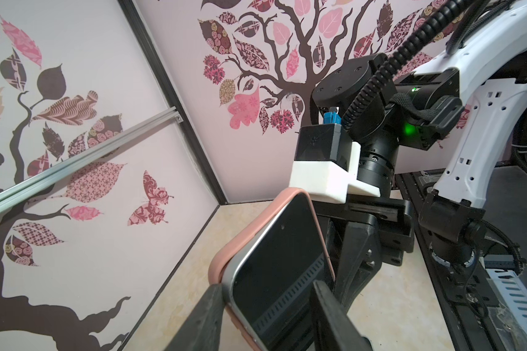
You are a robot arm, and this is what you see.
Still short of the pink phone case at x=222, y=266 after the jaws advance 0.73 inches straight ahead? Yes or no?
no
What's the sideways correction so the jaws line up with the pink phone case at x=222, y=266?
left 19 millimetres
